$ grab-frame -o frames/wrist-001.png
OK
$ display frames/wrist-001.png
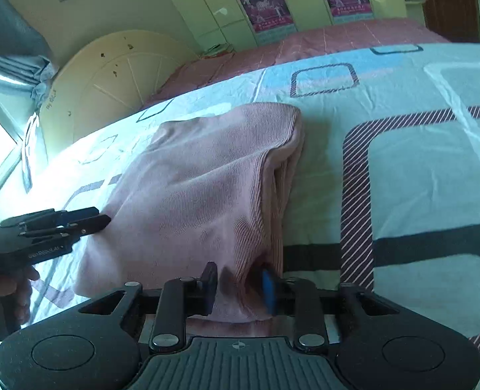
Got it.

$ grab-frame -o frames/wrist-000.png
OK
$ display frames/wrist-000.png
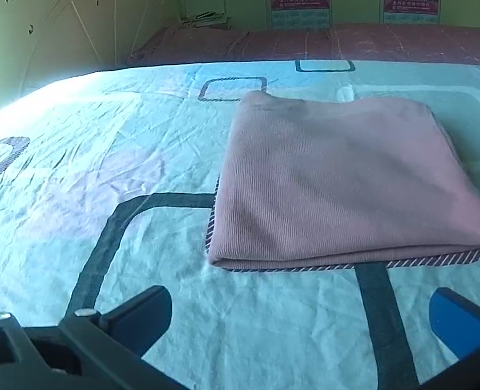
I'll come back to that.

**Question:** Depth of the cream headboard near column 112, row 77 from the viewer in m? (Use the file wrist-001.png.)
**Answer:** Looks like 1.34 m.

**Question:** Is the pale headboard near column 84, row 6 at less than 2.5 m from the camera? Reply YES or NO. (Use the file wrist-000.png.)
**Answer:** YES

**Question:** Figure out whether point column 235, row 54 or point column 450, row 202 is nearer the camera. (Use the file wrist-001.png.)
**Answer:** Point column 450, row 202 is nearer.

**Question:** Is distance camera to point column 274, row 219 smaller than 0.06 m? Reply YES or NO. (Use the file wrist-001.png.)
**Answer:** NO

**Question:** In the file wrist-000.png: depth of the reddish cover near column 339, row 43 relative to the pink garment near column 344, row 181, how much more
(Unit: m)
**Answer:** My estimate is 1.27 m.

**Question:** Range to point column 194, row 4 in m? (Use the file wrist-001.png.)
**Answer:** About 1.86 m.

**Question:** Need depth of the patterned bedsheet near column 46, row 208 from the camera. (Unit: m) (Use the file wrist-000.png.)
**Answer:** 0.41 m, roughly.

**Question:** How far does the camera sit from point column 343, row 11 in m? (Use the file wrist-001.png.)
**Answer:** Depth: 1.67 m.

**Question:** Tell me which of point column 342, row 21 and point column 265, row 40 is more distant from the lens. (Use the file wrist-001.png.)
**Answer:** Point column 265, row 40 lies farther out.

